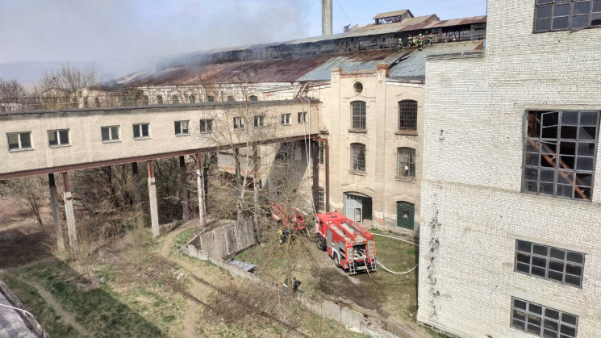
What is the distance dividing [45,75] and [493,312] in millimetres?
53148

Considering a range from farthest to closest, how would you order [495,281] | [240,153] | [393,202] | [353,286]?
[240,153] > [393,202] > [353,286] > [495,281]

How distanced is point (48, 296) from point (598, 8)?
68.5 feet

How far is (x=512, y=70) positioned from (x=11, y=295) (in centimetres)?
1326

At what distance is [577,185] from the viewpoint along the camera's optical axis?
463 inches

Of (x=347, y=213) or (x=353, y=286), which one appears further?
(x=347, y=213)

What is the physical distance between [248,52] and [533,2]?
44.2m

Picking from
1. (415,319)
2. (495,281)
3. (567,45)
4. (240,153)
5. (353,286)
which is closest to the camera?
(567,45)

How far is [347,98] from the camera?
27.0 m

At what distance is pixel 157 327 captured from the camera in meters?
15.3

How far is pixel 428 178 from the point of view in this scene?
14.7 meters

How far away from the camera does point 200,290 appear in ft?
58.6

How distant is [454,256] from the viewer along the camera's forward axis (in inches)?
561

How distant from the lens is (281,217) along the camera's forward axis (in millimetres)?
25141

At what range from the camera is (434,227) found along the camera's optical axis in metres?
14.7

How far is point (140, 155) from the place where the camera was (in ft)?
72.6

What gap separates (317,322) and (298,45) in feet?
119

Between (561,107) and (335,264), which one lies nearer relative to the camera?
(561,107)

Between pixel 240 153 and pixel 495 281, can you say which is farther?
pixel 240 153

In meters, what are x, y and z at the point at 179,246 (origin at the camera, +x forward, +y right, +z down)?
(22.42, -6.36, 4.07)

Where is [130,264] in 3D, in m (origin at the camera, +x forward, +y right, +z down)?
(19.86, -7.93, 4.47)

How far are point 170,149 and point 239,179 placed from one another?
440 cm

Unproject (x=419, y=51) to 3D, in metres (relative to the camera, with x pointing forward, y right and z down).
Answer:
(29.92, 8.38, -8.26)
